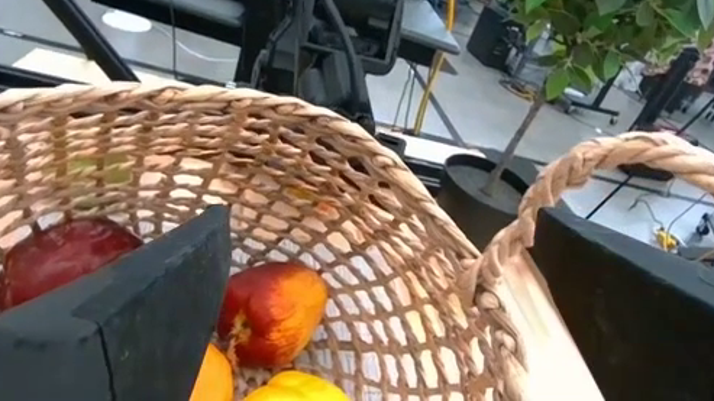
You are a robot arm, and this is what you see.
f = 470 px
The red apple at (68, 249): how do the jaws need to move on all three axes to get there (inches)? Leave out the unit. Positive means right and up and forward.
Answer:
(-7.8, -4.8, +6.7)
